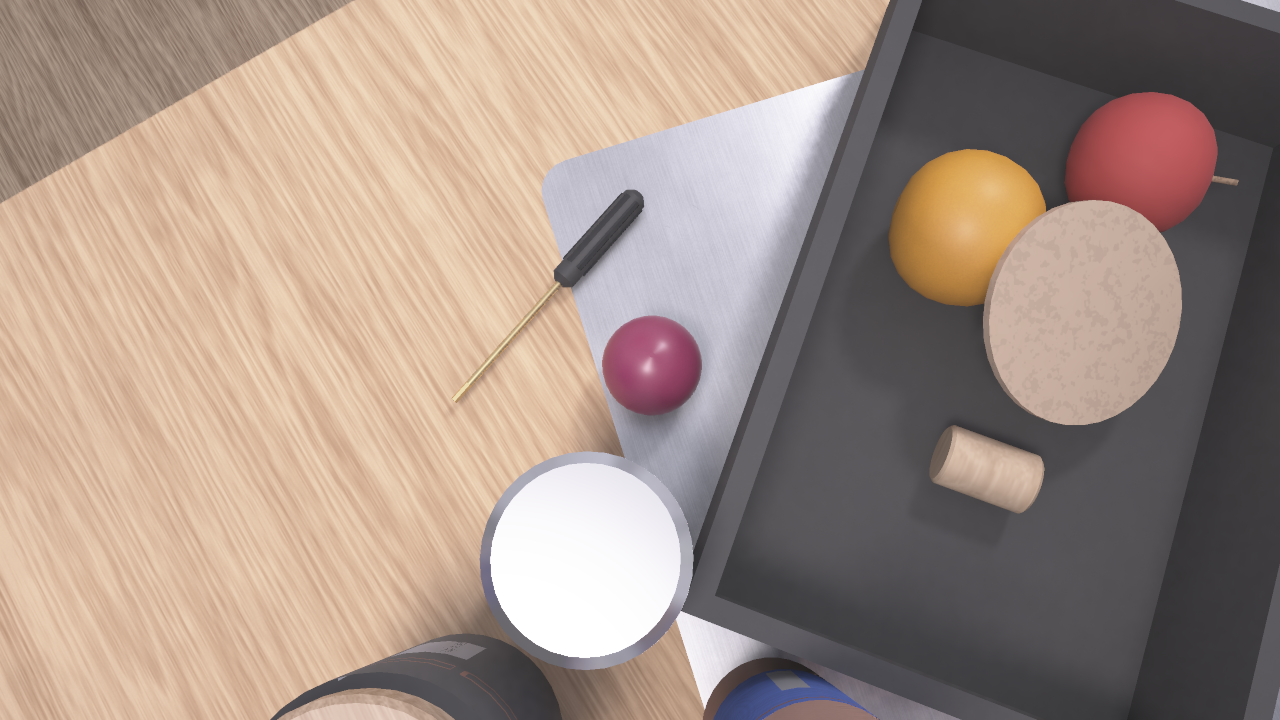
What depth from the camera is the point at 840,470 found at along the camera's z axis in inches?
15.94

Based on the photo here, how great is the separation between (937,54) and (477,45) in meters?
0.222

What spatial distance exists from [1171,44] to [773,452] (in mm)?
242

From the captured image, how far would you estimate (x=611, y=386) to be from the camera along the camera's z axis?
1.269 ft

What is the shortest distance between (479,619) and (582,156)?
0.216 m

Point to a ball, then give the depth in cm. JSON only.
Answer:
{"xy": [652, 365], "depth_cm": 37.5}

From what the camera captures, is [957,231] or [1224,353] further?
[1224,353]

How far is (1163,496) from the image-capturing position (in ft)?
1.316

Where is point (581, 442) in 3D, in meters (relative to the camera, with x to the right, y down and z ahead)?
(-0.026, 0.037, 0.412)

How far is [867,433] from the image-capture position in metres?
0.408

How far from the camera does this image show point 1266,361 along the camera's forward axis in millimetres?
377

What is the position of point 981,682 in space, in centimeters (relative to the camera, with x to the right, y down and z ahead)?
(14.2, 13.5, 38.6)

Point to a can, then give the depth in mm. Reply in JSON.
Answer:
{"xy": [586, 560], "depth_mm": 282}

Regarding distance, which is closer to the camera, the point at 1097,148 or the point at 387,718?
the point at 387,718

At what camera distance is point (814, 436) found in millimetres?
408

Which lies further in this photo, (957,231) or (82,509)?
(82,509)

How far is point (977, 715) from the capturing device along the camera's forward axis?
316 millimetres

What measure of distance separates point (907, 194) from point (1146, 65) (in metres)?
0.133

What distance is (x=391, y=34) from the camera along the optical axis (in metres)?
0.454
